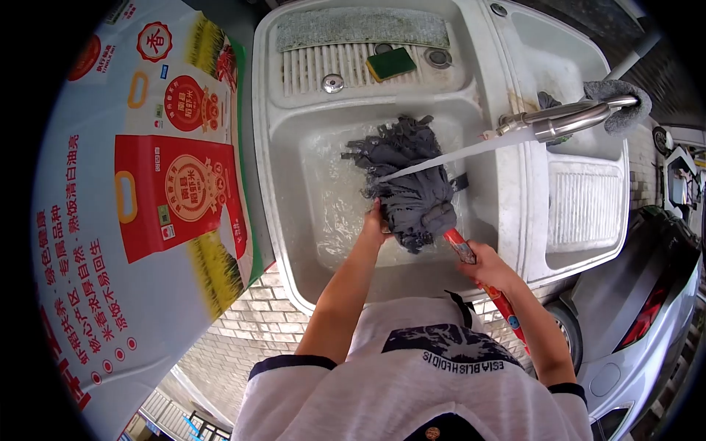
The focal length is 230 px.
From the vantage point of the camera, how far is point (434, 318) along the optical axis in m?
0.347

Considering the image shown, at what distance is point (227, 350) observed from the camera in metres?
1.455

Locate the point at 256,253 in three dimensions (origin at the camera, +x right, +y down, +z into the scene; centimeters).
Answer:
(-22.4, 3.7, 38.4)

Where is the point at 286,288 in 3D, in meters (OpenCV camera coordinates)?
(-0.204, 0.125, 0.479)

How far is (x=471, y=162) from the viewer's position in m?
0.524

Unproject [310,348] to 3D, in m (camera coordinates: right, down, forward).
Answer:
(-0.087, 0.152, 0.265)

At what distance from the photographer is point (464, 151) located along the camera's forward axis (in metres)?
0.247

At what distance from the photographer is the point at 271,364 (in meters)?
0.212

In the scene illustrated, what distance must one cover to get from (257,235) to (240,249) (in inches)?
2.74

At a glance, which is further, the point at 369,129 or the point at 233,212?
the point at 369,129

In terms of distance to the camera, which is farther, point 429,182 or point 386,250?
point 386,250

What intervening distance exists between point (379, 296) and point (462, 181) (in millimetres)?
372

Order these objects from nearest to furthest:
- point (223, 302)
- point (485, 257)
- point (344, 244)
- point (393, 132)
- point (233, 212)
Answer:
point (223, 302)
point (233, 212)
point (485, 257)
point (393, 132)
point (344, 244)

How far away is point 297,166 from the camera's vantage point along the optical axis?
20.91 inches

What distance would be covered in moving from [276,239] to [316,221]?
180mm

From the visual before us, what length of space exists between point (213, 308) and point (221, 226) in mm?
123

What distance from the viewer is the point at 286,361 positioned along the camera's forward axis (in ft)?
0.711

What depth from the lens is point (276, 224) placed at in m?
0.440

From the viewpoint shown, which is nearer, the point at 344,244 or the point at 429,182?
the point at 429,182

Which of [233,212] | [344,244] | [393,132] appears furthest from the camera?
[344,244]

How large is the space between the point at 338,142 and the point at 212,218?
39.4cm

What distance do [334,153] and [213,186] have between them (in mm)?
360

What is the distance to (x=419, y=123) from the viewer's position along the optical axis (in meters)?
0.540
